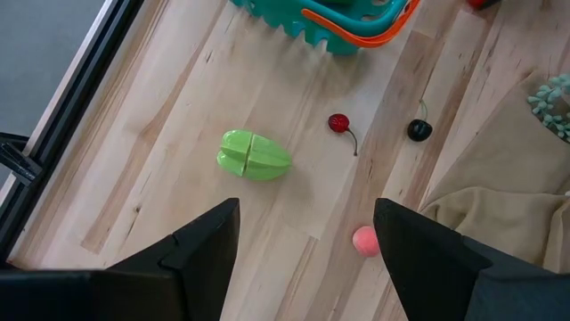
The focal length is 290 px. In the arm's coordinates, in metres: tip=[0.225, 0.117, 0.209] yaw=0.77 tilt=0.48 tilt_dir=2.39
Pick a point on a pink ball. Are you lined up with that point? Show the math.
Pink ball: at (365, 241)
Going straight down, the gripper lands at: (301, 205)
Offset right in the image ~ 0.066 m
Offset up in the image ~ -0.036 m
Image right, in the arm's axes = (cos(yaw), sin(yaw)) = (cos(0.77), sin(0.77)) = (0.718, 0.696)
Image up, in the arm's axes = (-sin(yaw), cos(yaw)) = (-0.696, 0.718)
Move = offset right * image right + offset up * image up = 0.066 * (0.718, 0.696) + (-0.036) * (-0.696, 0.718) = (0.072, 0.020) m
Target = tip + move = (0.225, 0.117) + (0.072, 0.020) = (0.297, 0.137) m
Distance to move = sqrt(0.072**2 + 0.020**2) = 0.075 m
Lined up (within 0.02 m)? 0.075 >= 0.02, so no
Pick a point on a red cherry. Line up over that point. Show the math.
Red cherry: at (339, 121)
Going straight down, the gripper lands at: (301, 205)
Offset right in the image ~ 0.043 m
Offset up in the image ~ 0.093 m
Image right, in the arm's axes = (cos(yaw), sin(yaw)) = (cos(0.77), sin(0.77)) = (0.718, 0.696)
Image up, in the arm's axes = (-sin(yaw), cos(yaw)) = (-0.696, 0.718)
Move = offset right * image right + offset up * image up = 0.043 * (0.718, 0.696) + 0.093 * (-0.696, 0.718) = (-0.034, 0.097) m
Target = tip + move = (0.225, 0.117) + (-0.034, 0.097) = (0.191, 0.214) m
Distance to move = sqrt((-0.034)**2 + 0.097**2) = 0.103 m
Lined up already (within 0.02 m)? 0.103 >= 0.02, so no
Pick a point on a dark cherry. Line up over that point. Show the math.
Dark cherry: at (420, 129)
Going straight down, the gripper lands at: (301, 205)
Offset right in the image ~ 0.132 m
Offset up in the image ~ 0.083 m
Image right, in the arm's axes = (cos(yaw), sin(yaw)) = (cos(0.77), sin(0.77)) = (0.718, 0.696)
Image up, in the arm's axes = (-sin(yaw), cos(yaw)) = (-0.696, 0.718)
Move = offset right * image right + offset up * image up = 0.132 * (0.718, 0.696) + 0.083 * (-0.696, 0.718) = (0.037, 0.151) m
Target = tip + move = (0.225, 0.117) + (0.037, 0.151) = (0.262, 0.268) m
Distance to move = sqrt(0.037**2 + 0.151**2) = 0.155 m
Lined up already (within 0.02 m)? 0.155 >= 0.02, so no
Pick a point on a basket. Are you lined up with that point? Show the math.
Basket: at (329, 21)
Going straight down, the gripper lands at: (301, 205)
Offset right in the image ~ 0.027 m
Offset up in the image ~ 0.176 m
Image right, in the arm's axes = (cos(yaw), sin(yaw)) = (cos(0.77), sin(0.77)) = (0.718, 0.696)
Image up, in the arm's axes = (-sin(yaw), cos(yaw)) = (-0.696, 0.718)
Move = offset right * image right + offset up * image up = 0.027 * (0.718, 0.696) + 0.176 * (-0.696, 0.718) = (-0.103, 0.145) m
Target = tip + move = (0.225, 0.117) + (-0.103, 0.145) = (0.122, 0.262) m
Distance to move = sqrt((-0.103)**2 + 0.145**2) = 0.178 m
Lined up (within 0.02 m)? 0.178 >= 0.02, so no
